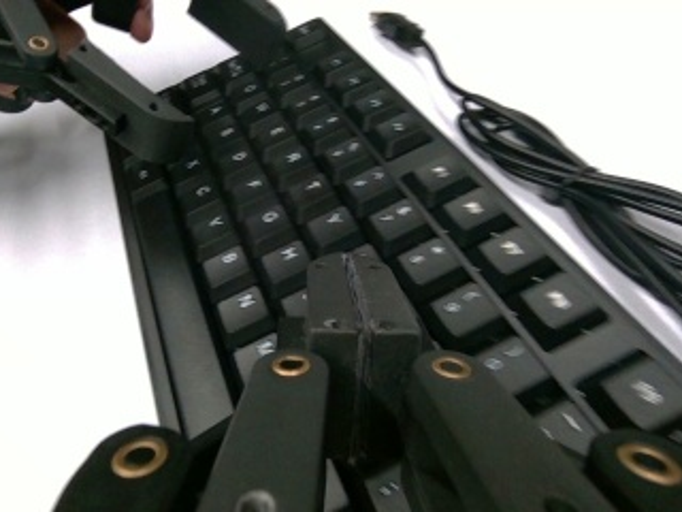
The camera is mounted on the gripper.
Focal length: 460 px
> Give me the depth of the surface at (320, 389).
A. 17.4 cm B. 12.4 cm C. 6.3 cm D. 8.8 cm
C.
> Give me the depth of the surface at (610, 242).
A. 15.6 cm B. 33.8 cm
A.
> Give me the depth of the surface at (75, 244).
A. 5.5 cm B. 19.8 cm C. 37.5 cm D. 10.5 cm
B.
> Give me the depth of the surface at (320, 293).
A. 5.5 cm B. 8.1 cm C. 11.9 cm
B.
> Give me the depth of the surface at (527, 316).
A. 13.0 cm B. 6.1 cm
A.
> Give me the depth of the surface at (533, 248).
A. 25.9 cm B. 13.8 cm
B.
